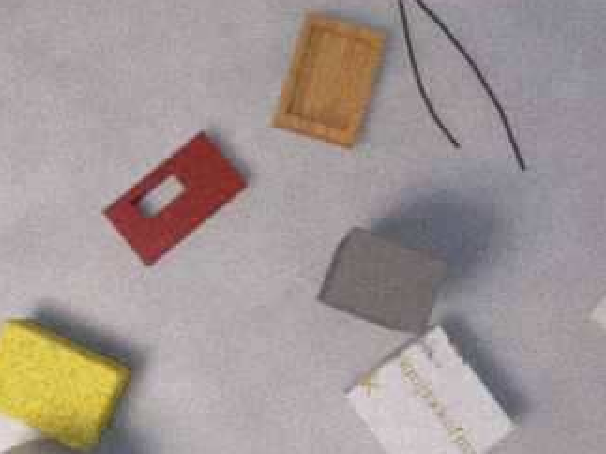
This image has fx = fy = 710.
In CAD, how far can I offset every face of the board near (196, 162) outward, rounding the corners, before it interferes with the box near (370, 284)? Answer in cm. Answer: 8
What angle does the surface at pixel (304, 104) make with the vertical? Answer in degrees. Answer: 90
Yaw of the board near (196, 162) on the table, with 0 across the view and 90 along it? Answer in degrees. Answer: 40
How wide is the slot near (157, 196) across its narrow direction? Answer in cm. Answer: 2
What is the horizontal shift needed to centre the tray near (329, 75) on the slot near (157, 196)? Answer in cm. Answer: 15
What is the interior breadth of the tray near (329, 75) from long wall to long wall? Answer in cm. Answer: 5
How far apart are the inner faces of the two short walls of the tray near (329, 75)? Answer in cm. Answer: 7
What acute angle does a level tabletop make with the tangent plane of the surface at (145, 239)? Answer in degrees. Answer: 0
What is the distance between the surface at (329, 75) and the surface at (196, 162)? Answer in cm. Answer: 12
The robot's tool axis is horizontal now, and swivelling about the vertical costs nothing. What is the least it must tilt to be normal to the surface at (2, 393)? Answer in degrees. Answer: 90
